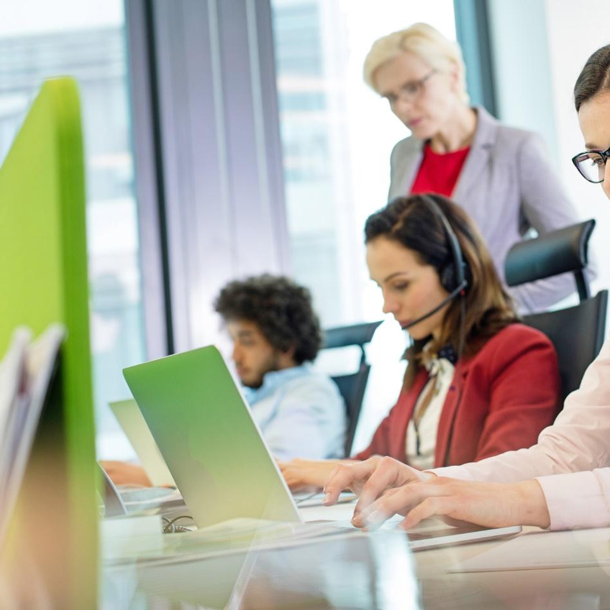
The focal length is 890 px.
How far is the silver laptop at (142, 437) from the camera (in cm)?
155.9
